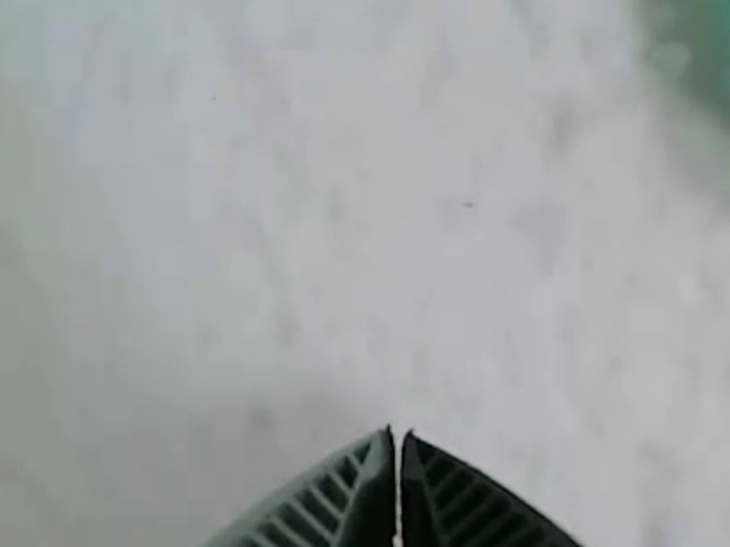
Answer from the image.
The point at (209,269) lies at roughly 16.4 centimeters from the camera.
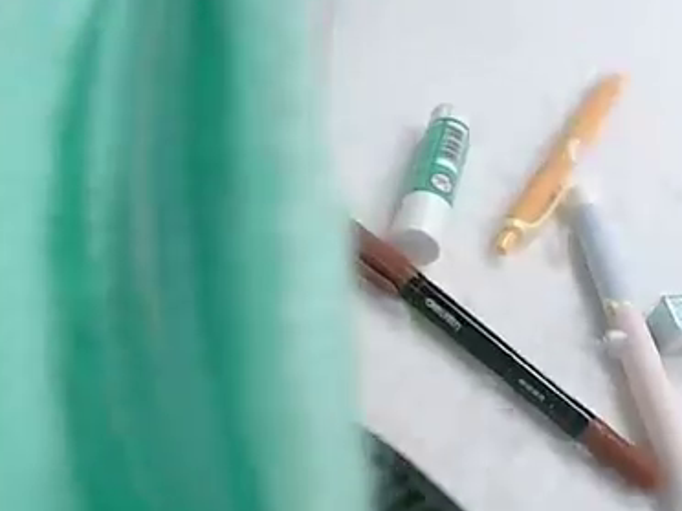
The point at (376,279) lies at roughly 30.5 centimeters from the camera.
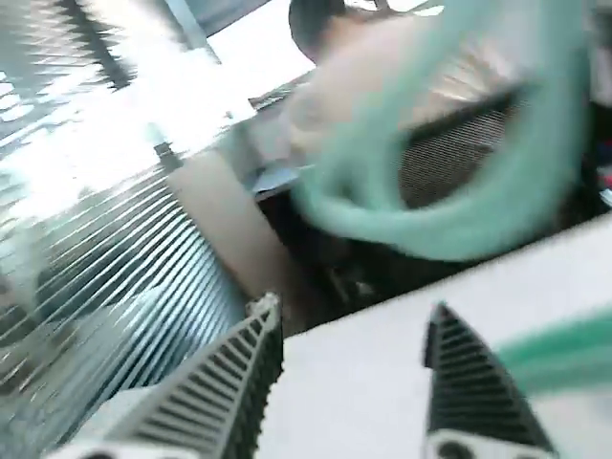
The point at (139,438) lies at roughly 8.0 centimeters from the camera.
